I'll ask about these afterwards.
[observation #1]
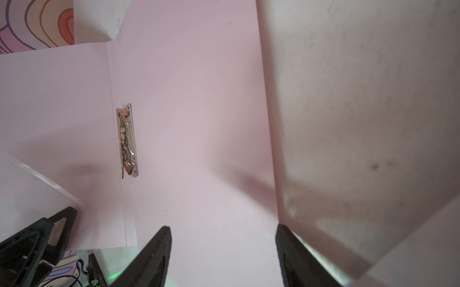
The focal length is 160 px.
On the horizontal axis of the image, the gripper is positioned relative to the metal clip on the right.
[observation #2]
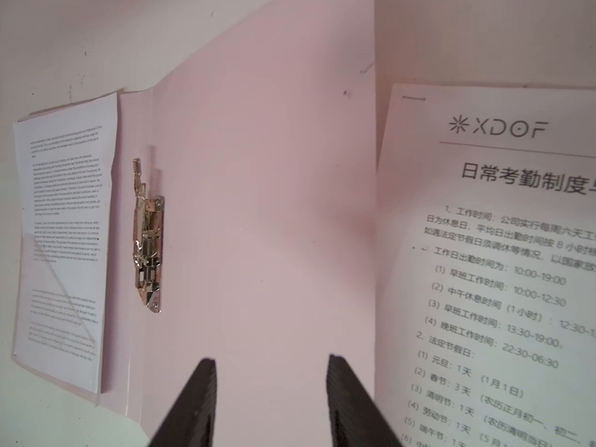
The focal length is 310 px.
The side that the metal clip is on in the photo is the left.
